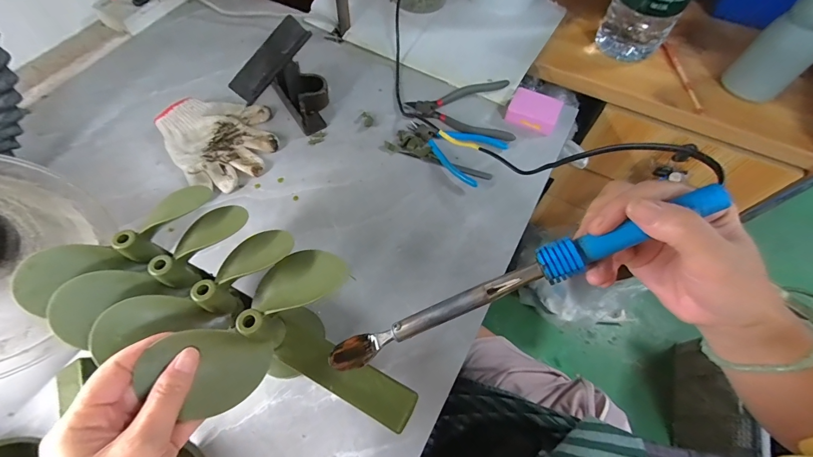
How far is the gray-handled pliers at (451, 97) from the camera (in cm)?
55.8
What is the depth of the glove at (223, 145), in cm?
52.2
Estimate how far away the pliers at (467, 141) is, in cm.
51.2
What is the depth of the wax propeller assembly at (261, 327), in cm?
29.1
